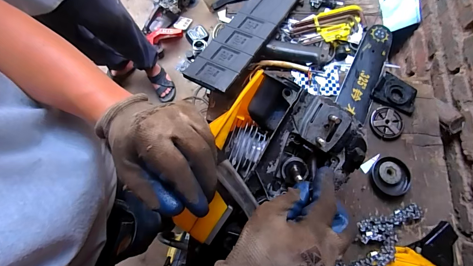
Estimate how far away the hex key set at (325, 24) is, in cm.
62.7
